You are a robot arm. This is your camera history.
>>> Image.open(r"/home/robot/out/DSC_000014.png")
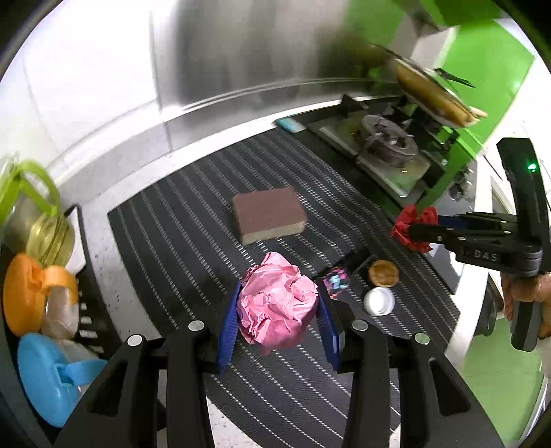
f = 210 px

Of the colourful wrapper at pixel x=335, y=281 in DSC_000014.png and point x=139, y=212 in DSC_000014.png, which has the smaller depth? colourful wrapper at pixel x=335, y=281 in DSC_000014.png
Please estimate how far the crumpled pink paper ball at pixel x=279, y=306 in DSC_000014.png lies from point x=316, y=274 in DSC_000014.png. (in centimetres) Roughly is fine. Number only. 13
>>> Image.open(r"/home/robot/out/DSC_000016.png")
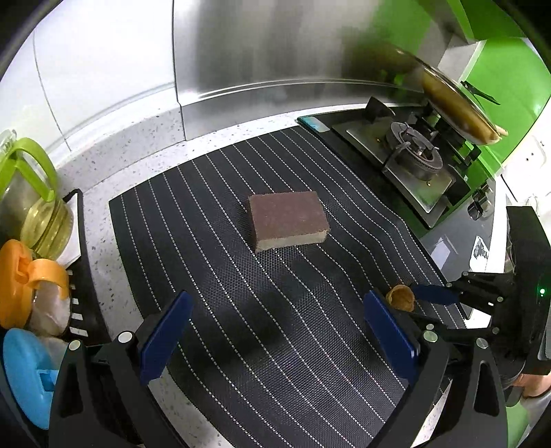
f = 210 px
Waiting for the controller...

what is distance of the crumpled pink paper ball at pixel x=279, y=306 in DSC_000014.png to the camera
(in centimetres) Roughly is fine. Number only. 9
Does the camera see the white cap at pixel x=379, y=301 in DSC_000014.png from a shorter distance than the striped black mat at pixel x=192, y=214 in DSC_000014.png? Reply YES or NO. YES.
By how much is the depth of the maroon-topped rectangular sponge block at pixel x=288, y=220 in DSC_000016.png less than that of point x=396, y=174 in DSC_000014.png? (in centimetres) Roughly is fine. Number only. 12
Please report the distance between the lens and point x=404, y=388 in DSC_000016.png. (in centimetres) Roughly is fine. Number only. 15
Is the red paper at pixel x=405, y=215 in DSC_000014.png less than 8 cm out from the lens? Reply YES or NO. NO.
